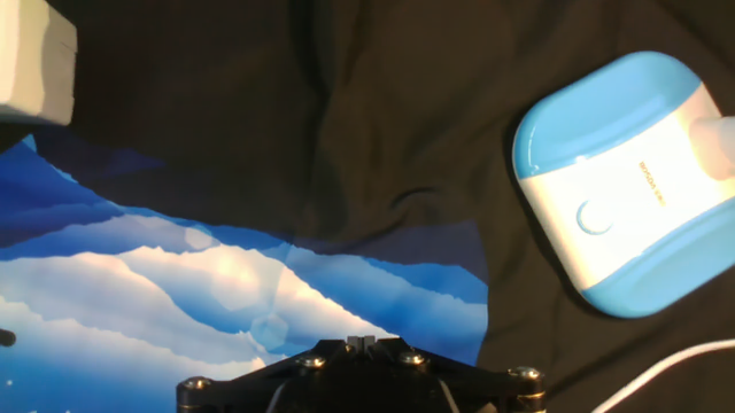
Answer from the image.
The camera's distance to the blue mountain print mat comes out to 35 centimeters.
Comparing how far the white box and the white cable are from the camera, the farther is the white cable.
